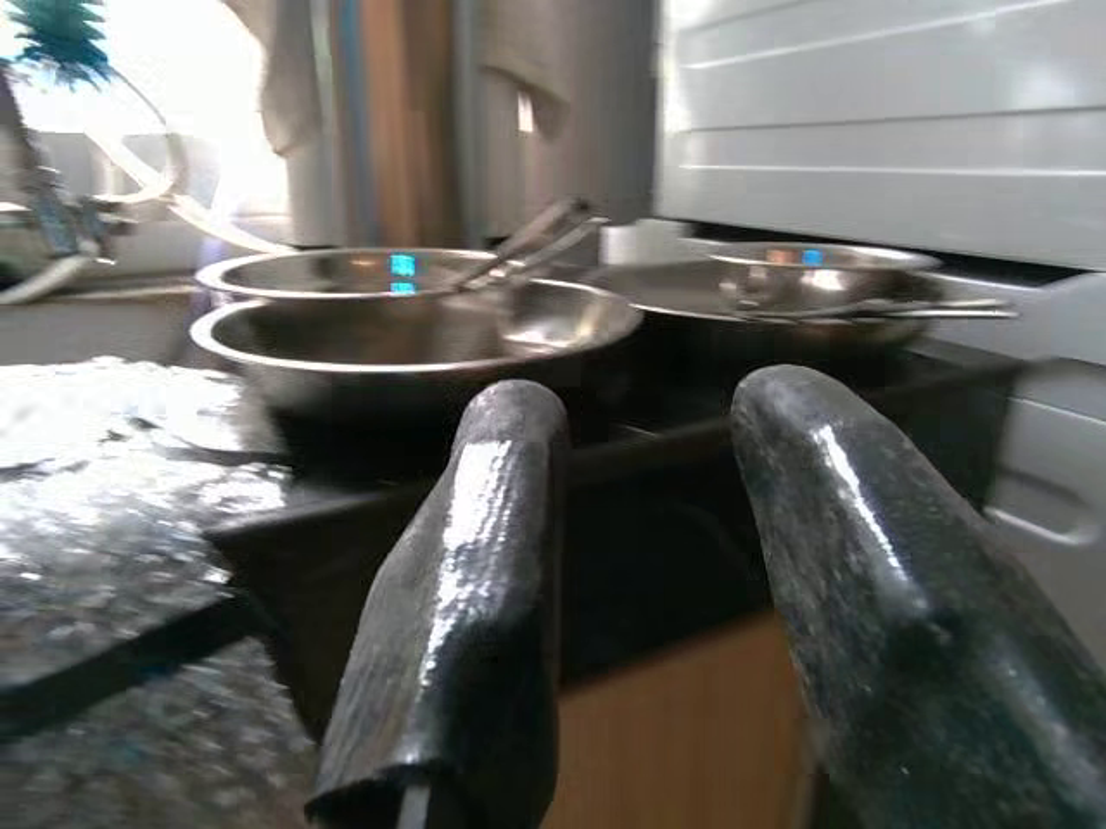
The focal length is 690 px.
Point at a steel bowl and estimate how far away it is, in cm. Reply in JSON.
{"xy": [462, 344], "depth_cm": 29.6}
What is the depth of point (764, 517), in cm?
8.6
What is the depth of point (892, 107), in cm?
44.9
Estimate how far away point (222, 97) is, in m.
0.607
